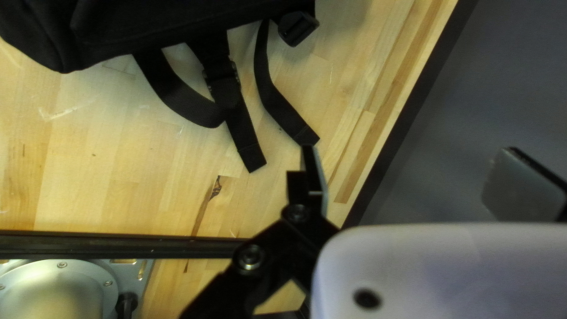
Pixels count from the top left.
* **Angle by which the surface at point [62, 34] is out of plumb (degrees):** 57
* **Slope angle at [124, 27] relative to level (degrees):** 4
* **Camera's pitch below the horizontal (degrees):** 53
